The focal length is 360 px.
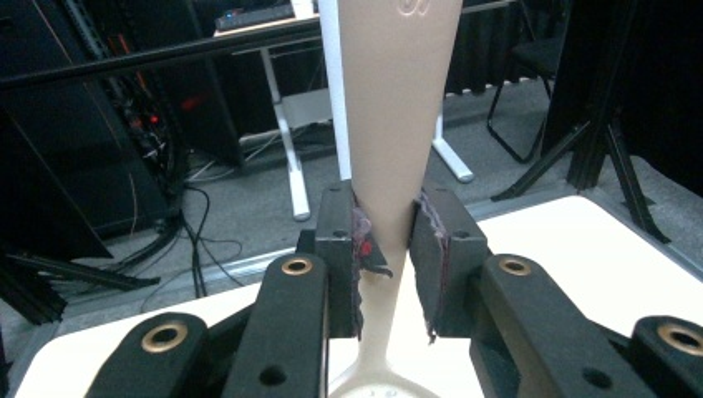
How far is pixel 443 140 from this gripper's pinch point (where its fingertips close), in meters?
1.842

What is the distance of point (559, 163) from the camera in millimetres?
1675

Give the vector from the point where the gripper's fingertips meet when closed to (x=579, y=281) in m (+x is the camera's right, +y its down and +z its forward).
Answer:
(0.272, 0.099, 0.330)

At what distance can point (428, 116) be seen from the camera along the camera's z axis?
0.078 metres

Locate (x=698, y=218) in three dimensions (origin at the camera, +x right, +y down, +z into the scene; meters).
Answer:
(1.280, 0.069, 1.319)

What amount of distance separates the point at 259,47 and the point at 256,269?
29.18 inches

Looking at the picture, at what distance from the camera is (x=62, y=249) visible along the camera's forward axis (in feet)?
4.268

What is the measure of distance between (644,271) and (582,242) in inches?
2.84

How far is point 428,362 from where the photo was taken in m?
0.384

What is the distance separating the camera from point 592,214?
0.527m

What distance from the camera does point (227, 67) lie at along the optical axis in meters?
1.818

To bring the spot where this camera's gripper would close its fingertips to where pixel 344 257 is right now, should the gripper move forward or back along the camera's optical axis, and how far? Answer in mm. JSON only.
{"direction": "back", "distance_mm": 33}

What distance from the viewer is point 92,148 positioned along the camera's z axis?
1243 mm

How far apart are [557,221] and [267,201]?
125.3 centimetres

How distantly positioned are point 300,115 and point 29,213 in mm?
1035

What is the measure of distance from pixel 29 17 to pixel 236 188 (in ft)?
2.966

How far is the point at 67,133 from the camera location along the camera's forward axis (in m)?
1.198

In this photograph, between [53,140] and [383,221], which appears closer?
[383,221]

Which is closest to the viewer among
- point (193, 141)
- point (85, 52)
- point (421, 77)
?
point (421, 77)

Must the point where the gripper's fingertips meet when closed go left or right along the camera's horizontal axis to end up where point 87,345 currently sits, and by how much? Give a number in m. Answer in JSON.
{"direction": "left", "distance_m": 0.344}

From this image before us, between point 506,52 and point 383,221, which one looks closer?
point 383,221

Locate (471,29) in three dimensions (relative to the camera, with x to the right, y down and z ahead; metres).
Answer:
(0.713, -1.012, 2.127)

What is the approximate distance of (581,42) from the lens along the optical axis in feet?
4.000

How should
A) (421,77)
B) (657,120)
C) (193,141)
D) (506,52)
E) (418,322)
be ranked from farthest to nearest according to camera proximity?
1. (506,52)
2. (193,141)
3. (657,120)
4. (418,322)
5. (421,77)

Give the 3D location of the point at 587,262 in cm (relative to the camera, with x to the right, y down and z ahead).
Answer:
(30.5, 8.2, 46.2)

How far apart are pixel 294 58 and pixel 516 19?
1.415 m

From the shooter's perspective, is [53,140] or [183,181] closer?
[53,140]
